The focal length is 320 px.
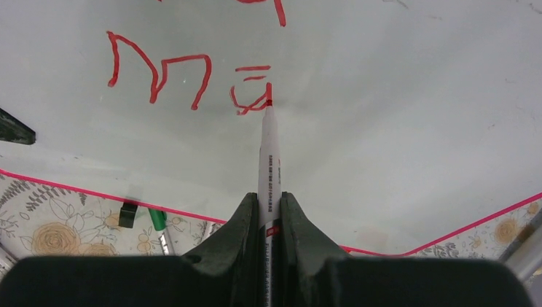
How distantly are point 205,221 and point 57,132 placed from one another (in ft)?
0.548

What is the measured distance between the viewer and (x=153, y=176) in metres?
0.251

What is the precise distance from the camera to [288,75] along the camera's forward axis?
16.4 centimetres

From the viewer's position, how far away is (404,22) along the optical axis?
138 mm

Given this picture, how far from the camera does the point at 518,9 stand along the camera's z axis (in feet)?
0.429

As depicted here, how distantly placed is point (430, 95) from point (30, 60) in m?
0.214

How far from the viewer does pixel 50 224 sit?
0.963ft

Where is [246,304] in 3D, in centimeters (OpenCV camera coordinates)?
(-0.6, 3.7, 7.6)

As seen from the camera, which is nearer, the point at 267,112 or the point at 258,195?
the point at 258,195

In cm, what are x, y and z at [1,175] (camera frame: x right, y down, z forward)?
(-24.2, 2.0, 27.9)

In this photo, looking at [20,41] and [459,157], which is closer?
[20,41]

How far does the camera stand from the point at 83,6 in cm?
14.0

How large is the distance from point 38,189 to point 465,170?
36.0 cm

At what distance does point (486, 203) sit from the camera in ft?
0.850

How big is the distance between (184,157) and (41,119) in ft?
0.307

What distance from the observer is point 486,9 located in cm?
13.1

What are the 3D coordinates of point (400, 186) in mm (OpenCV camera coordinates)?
(100, 25, 243)

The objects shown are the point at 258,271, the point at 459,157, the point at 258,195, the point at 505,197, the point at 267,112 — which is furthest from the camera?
the point at 505,197

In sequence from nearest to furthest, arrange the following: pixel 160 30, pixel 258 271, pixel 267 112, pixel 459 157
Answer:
pixel 258 271, pixel 160 30, pixel 267 112, pixel 459 157

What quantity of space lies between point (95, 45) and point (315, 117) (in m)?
0.122

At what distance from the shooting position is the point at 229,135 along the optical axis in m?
0.206

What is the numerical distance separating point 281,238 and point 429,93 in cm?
11.8

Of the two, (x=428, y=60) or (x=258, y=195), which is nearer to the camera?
(x=258, y=195)
